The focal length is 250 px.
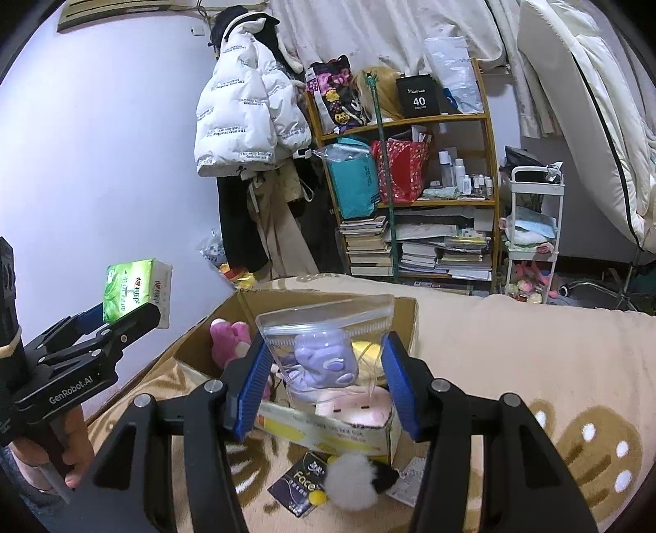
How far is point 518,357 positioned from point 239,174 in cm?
99.5

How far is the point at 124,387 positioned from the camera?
2.764 feet

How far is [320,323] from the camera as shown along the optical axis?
0.365ft

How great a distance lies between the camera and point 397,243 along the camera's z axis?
3.446 ft

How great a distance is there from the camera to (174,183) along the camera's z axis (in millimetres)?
1006

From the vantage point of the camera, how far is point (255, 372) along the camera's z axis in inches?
3.52

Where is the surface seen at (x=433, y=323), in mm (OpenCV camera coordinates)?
(163, 78, 360)

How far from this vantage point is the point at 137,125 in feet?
2.578

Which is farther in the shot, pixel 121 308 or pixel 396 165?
pixel 396 165

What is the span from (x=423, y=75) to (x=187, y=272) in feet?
4.420

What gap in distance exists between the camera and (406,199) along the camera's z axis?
3.018 ft

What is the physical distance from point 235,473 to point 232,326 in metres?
0.193

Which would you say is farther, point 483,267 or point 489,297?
point 483,267

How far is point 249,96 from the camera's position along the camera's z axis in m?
0.702

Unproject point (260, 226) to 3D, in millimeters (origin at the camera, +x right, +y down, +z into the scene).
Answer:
(-297, -205, 1099)

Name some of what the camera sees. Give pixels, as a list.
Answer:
- clear zip bag (323, 347)

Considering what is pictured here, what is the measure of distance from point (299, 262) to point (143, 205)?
0.809 metres

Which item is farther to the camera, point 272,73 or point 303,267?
point 303,267
